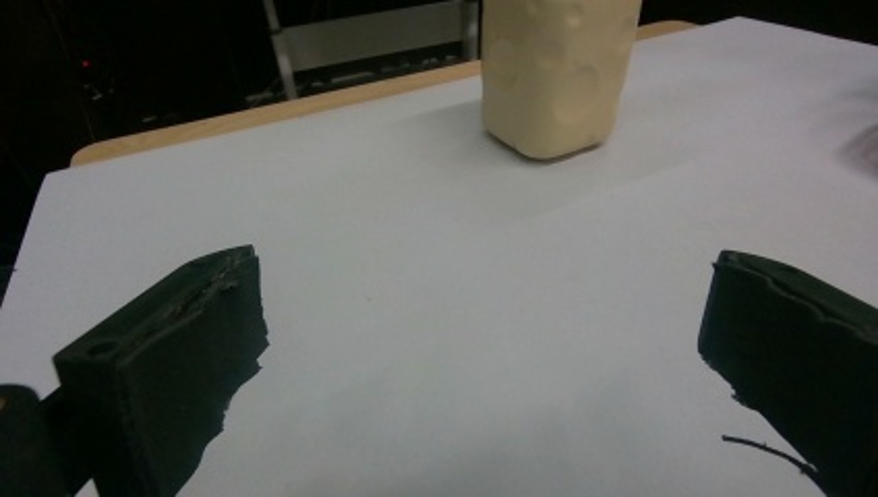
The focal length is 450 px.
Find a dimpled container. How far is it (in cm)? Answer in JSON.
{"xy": [555, 42], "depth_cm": 26.9}
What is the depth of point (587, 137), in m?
0.324
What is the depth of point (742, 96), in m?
0.410
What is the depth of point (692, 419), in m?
0.175
